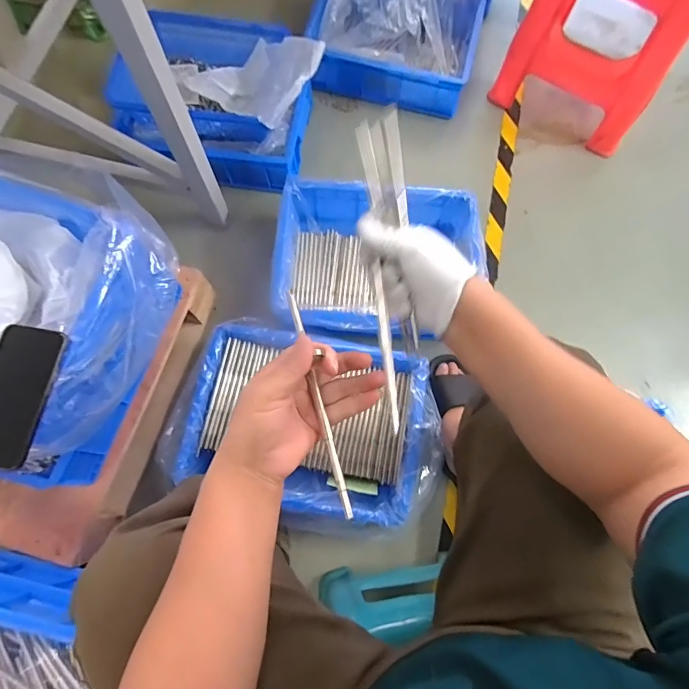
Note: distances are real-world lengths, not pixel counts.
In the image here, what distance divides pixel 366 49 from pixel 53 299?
0.944 meters

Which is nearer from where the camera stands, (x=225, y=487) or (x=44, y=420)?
(x=225, y=487)

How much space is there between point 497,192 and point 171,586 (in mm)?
1088

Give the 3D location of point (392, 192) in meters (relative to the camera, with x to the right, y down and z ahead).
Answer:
(0.044, -0.134, 0.389)

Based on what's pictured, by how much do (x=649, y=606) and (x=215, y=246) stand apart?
3.469ft

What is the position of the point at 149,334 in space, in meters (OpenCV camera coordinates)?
(-0.269, -0.011, 0.605)

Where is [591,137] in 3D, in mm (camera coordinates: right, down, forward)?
(658, -543, 1140)

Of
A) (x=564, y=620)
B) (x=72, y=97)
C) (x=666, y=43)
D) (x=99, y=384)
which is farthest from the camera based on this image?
(x=72, y=97)

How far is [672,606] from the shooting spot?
23.1 cm

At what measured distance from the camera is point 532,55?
3.524 ft

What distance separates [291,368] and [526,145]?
1.113 m

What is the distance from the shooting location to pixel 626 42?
4.317ft

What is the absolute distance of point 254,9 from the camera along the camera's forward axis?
136.0 centimetres

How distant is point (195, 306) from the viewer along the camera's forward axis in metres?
0.875

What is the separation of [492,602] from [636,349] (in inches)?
38.30

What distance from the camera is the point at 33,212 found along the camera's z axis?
0.621m

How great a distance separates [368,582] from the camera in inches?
26.14

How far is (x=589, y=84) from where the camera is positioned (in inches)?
42.04

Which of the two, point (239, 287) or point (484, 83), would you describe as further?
point (484, 83)

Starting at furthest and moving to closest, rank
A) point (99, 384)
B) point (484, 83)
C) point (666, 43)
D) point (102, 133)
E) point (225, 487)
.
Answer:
1. point (484, 83)
2. point (666, 43)
3. point (102, 133)
4. point (99, 384)
5. point (225, 487)

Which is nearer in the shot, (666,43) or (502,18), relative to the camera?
(666,43)

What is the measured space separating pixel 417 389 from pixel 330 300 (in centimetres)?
28.8

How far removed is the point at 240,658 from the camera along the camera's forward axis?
0.299m
